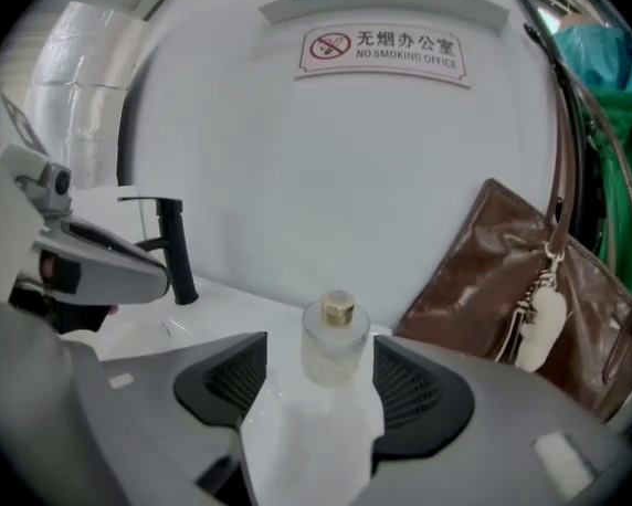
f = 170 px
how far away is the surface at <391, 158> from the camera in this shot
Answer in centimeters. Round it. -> approximately 18 centimeters
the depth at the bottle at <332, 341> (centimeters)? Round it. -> approximately 14 centimeters
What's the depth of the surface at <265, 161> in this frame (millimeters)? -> approximately 234 millimeters
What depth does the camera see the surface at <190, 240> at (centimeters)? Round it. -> approximately 32 centimeters
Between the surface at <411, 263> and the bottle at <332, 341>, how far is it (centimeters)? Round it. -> approximately 15 centimeters
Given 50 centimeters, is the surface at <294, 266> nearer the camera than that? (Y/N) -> Y
